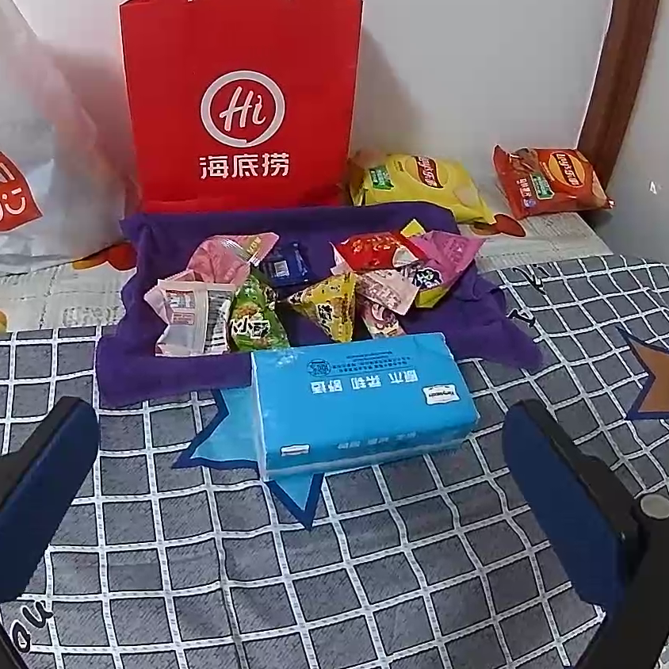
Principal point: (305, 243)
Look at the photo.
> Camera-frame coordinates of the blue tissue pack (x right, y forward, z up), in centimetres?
(5.1, 32.9, -9.6)
